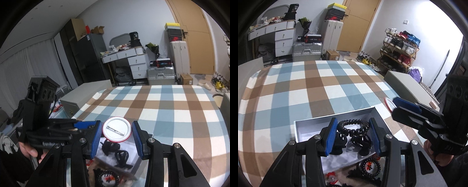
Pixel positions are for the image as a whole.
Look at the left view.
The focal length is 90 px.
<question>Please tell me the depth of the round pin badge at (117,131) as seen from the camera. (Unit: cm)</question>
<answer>Roughly 11.7 cm from the viewpoint.</answer>
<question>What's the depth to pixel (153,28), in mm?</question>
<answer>Roughly 1318 mm.</answer>
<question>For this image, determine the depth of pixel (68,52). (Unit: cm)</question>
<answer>Its depth is about 219.4 cm.</answer>
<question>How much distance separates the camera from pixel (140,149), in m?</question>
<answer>0.071 m, roughly.</answer>
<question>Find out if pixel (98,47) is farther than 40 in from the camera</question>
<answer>yes</answer>
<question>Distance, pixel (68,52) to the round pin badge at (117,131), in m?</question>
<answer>Looks like 3.017 m.</answer>
